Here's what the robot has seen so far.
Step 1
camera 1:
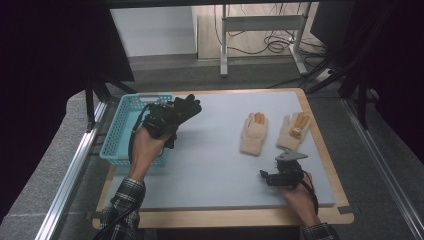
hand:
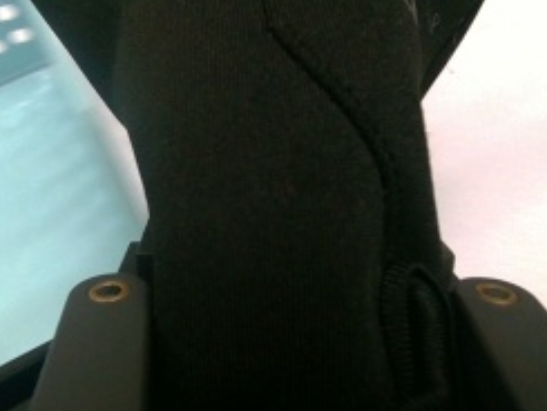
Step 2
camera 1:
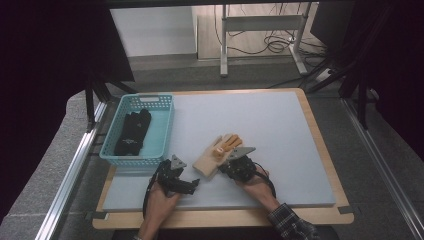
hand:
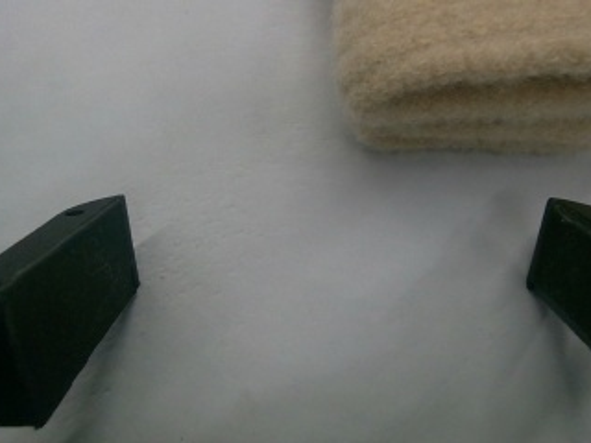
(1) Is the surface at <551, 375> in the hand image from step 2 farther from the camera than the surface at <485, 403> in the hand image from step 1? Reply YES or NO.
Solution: YES
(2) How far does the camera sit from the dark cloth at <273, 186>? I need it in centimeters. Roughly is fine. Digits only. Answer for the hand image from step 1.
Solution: 7
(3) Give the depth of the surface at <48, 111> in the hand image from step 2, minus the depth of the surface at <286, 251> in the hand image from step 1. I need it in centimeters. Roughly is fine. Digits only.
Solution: 5
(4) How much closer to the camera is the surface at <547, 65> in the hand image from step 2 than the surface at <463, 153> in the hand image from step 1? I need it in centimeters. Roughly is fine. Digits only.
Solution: 17
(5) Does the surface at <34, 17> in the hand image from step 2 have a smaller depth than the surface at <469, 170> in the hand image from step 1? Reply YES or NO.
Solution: YES
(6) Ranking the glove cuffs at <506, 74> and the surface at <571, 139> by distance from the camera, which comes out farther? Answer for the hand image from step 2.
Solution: surface at <571, 139>
